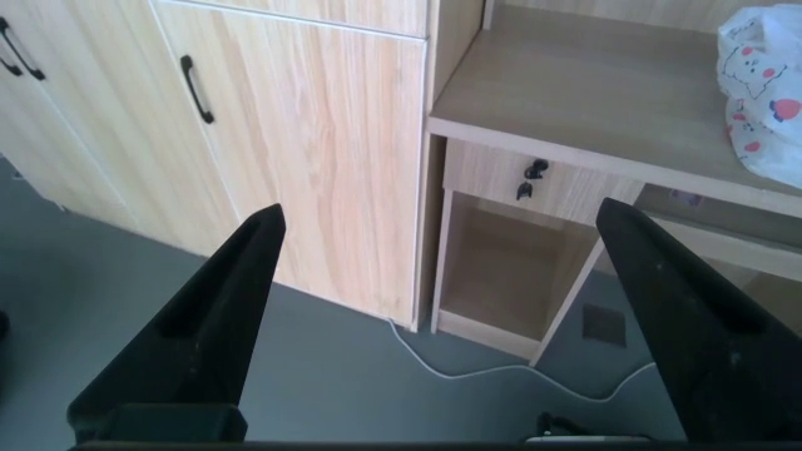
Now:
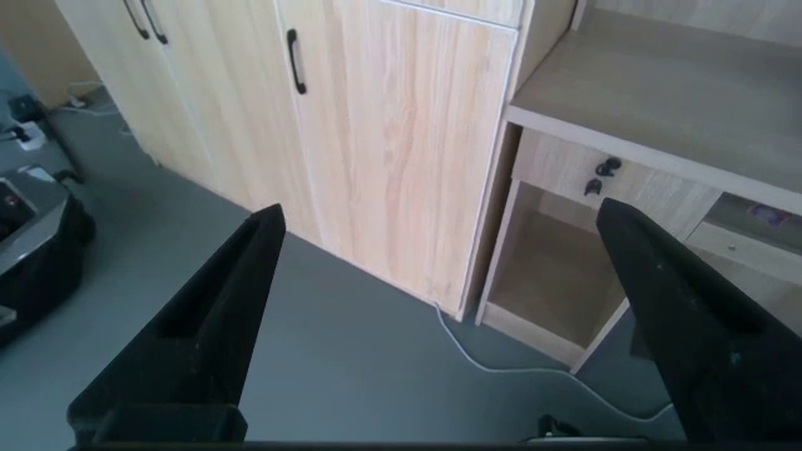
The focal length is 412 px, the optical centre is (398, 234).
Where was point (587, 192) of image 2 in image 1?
[519, 196]
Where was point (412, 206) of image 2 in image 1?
[348, 226]
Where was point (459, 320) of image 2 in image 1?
[414, 331]
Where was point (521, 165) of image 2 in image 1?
[451, 175]
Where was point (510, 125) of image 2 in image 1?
[434, 137]
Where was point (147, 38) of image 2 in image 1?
[19, 74]
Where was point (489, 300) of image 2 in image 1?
[441, 308]
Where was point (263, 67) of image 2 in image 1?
[161, 97]
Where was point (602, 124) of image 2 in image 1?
[524, 127]
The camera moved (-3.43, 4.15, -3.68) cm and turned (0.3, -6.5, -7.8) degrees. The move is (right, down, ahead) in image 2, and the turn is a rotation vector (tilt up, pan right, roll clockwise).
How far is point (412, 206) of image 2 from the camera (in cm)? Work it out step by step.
Same point in image 1: (348, 226)
Lens distortion: small
Corrected for the turn = (348, 226) rotated by (-0.3, 6.5, 7.8) degrees = (396, 225)
Parallax in y = 225 − 206 = 19 px
Pixels from centre = 225 − 234 = -9 px
Depth = (focal length × move down − pixels from centre × move ahead) ÷ parallax = (412 × 4.15 − (-9) × (-3.68)) ÷ 19 = (1709.8 − 33.12) ÷ 19 = 1676.68 ÷ 19 = 88.2 cm
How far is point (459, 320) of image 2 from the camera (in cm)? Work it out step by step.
Same point in image 1: (414, 331)
Lens distortion: small
Corrected for the turn = (414, 331) rotated by (-0.3, 6.5, 7.8) degrees = (447, 339)
Parallax in y = 339 − 320 = 19 px
Pixels from centre = 339 − 234 = 105 px
Depth = (focal length × move down − pixels from centre × move ahead) ÷ parallax = (412 × 4.15 − 105 × (-3.68)) ÷ 19 = (1709.8 − (-386.4)) ÷ 19 = 2096.2 ÷ 19 = 110.3 cm
